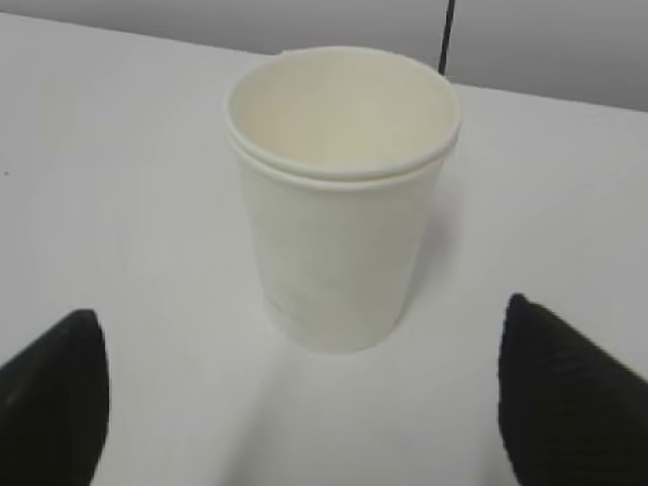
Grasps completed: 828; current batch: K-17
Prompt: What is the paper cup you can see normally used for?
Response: Holding drinks

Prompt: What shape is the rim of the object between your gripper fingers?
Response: Round

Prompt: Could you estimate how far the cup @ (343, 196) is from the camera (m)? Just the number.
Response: 0.189

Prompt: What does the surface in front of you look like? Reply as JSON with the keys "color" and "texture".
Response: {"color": "white", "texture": "smooth"}

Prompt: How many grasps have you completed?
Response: 828 grasps

